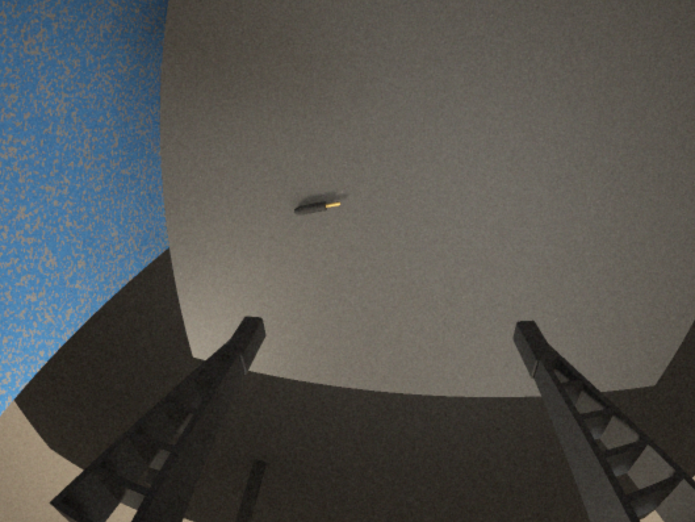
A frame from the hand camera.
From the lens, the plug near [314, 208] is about three hundred ninety-two millimetres away.
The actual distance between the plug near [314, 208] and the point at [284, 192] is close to forty-three millimetres.
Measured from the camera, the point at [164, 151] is three hundred ninety-five millimetres away.
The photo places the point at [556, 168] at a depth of three hundred forty-one millimetres.
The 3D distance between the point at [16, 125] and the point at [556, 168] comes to seven hundred eighty-three millimetres.
